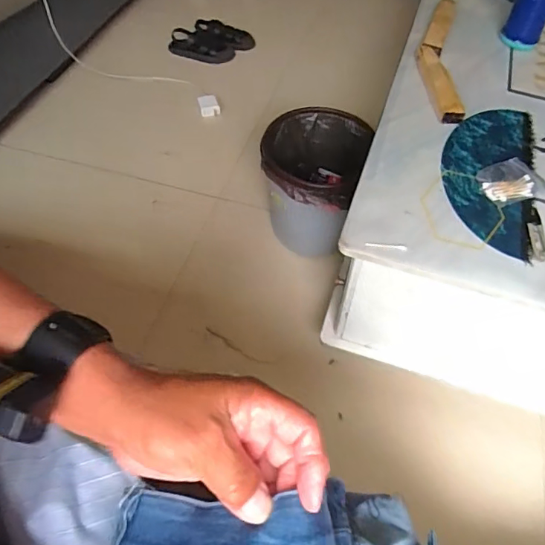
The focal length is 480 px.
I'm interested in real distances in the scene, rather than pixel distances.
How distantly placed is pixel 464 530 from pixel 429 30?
98.9cm

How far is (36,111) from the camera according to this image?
139.9 cm

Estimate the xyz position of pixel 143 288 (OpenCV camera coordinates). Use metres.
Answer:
(-0.293, 0.035, 1.143)

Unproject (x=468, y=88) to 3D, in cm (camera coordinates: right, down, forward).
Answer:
(38.1, -36.0, 87.9)

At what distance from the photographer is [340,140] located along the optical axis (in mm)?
1072

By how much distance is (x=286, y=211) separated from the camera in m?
1.151

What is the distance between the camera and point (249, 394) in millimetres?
313

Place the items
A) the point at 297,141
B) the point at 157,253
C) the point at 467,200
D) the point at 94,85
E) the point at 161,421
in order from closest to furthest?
the point at 161,421 → the point at 467,200 → the point at 297,141 → the point at 157,253 → the point at 94,85

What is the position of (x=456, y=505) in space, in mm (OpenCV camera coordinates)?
(356, 447, 924)

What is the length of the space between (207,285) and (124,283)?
0.617 ft

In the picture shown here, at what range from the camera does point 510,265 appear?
25.38 inches

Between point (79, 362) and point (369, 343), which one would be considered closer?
point (79, 362)

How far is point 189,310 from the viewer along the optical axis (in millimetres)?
1117

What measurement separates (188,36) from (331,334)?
1.208m

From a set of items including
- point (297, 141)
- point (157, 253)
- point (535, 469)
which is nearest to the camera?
point (535, 469)

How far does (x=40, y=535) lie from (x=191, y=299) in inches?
30.08

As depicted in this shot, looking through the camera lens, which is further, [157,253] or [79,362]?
[157,253]

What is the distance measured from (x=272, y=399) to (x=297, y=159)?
0.884m

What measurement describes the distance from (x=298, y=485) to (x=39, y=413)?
6.17 inches

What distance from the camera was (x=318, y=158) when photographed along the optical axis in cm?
112.0

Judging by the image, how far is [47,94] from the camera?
143.3 cm

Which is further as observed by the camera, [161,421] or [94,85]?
[94,85]

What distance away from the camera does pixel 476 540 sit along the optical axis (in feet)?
2.898
